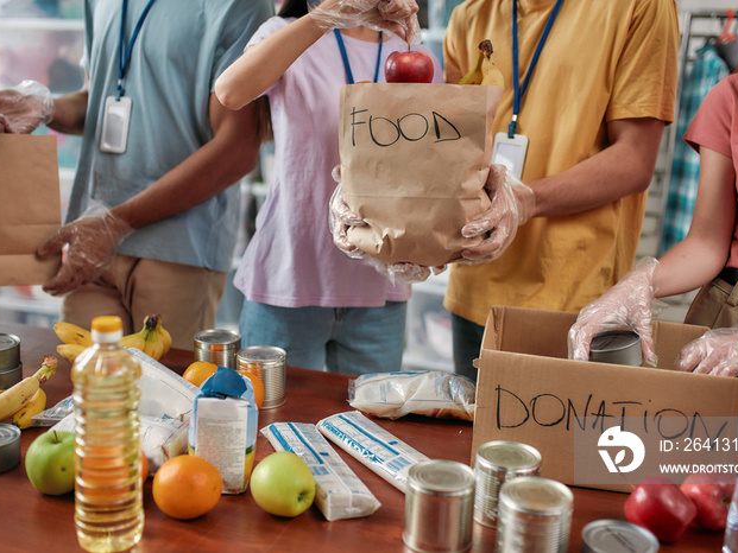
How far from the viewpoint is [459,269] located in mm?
1594

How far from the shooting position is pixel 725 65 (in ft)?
7.24

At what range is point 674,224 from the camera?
2402 millimetres

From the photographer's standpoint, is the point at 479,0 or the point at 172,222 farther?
the point at 172,222

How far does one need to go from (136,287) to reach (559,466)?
4.41ft

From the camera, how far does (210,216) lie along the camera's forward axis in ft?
6.31

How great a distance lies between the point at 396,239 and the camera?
110 cm

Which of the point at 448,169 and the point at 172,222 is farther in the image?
the point at 172,222

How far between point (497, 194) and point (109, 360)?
0.69m

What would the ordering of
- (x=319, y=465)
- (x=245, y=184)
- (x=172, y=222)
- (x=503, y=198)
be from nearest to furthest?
(x=319, y=465) → (x=503, y=198) → (x=172, y=222) → (x=245, y=184)

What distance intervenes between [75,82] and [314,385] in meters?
2.62

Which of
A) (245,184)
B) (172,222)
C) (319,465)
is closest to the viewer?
(319,465)

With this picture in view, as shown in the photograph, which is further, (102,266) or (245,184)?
(245,184)

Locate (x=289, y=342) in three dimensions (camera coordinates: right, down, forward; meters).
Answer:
(-0.19, 0.16, 1.61)

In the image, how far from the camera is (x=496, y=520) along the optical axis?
0.82 metres

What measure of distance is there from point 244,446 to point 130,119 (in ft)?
4.16

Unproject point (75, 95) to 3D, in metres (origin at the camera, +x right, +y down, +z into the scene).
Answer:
(-0.88, -0.55, 2.04)

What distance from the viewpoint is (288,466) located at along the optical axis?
2.76 ft

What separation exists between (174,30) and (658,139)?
48.7 inches

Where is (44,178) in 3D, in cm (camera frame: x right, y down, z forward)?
(-68, -20, 142)

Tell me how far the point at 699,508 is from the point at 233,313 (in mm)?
2629

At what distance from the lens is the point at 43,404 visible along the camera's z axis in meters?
1.13

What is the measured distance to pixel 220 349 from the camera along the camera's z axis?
1245 mm
